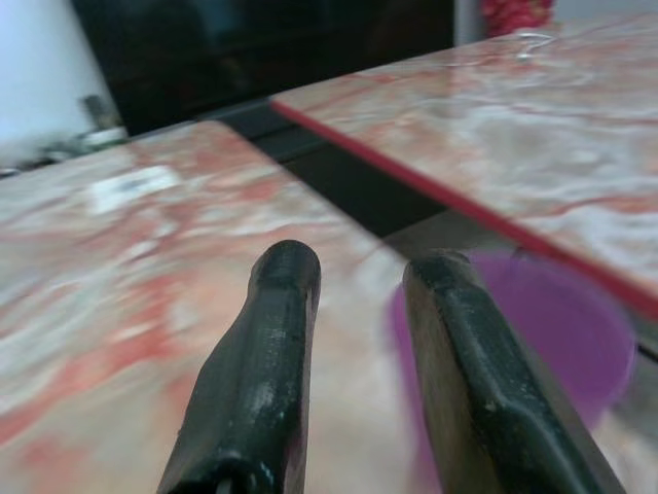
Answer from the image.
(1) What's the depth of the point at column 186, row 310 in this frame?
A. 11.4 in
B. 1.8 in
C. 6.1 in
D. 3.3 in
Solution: A
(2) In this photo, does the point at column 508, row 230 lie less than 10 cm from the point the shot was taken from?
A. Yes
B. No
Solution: B
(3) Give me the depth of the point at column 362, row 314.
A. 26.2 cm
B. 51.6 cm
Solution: A
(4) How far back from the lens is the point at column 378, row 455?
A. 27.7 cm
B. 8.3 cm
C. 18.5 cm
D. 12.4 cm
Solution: C
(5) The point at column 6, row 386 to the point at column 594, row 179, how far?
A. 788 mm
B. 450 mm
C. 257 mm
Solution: B
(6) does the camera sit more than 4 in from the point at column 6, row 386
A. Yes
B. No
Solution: A
